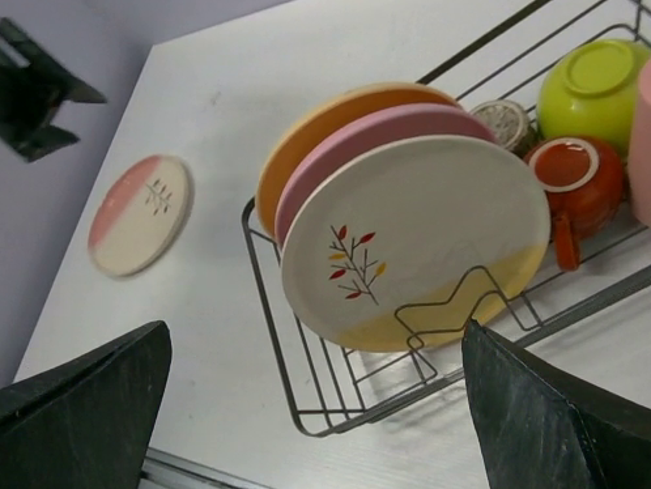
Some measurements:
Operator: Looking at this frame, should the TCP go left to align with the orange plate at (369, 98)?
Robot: no
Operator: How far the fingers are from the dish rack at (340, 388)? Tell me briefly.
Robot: About 37.7 cm from the dish rack at (340, 388).
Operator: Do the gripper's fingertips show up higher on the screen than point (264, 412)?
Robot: Yes.
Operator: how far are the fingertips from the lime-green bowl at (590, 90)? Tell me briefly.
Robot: Close to 37.0 cm.
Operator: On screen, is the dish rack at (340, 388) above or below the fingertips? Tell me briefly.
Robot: In the shot, the dish rack at (340, 388) is below the fingertips.
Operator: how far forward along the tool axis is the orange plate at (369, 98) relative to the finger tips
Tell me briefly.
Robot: Approx. 24.6 cm.
